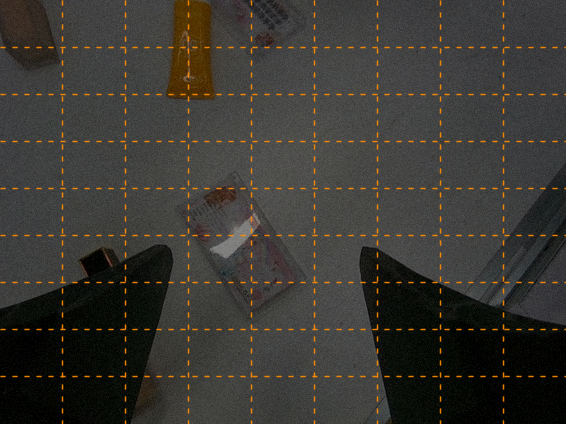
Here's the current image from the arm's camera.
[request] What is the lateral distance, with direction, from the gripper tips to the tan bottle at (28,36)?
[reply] 21.8 cm left
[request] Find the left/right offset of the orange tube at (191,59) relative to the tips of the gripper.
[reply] 7.7 cm left
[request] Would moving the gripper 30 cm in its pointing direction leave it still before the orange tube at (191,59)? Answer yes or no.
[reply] no
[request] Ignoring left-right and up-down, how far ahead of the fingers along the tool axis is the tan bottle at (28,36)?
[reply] 23.6 cm
